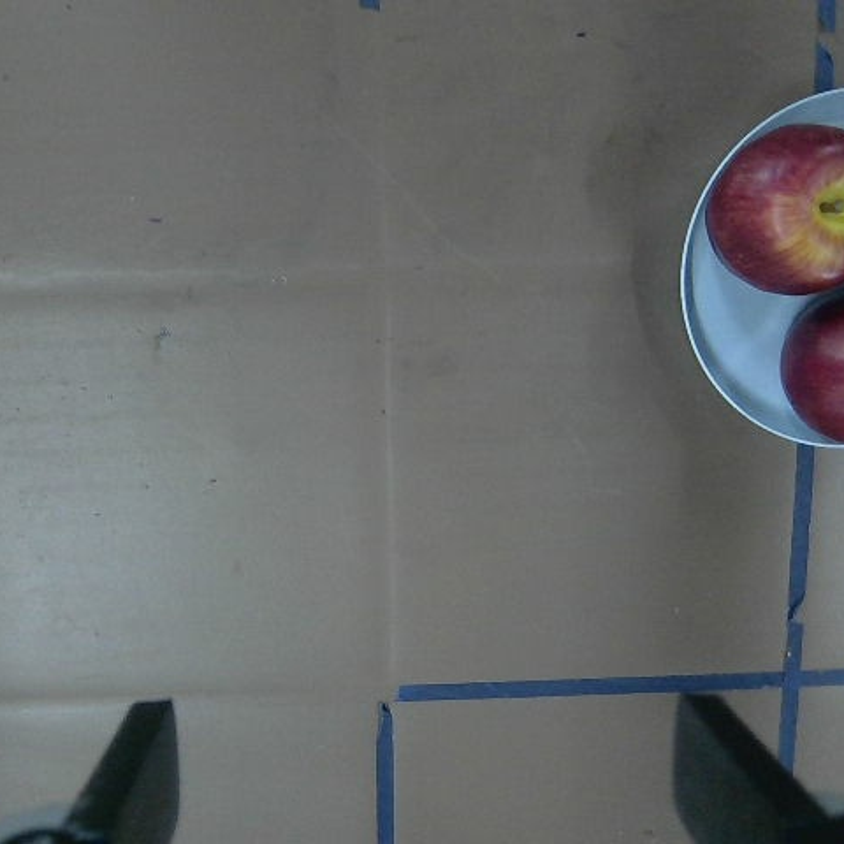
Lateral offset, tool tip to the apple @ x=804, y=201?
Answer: right 18.6 cm
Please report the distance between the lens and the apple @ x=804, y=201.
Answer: 36.7 cm
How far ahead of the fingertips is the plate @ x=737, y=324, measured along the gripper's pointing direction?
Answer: 29.3 cm
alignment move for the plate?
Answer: right 19.0 cm, up 8.2 cm
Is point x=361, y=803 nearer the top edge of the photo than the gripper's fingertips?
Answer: no
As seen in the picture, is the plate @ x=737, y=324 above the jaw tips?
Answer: yes
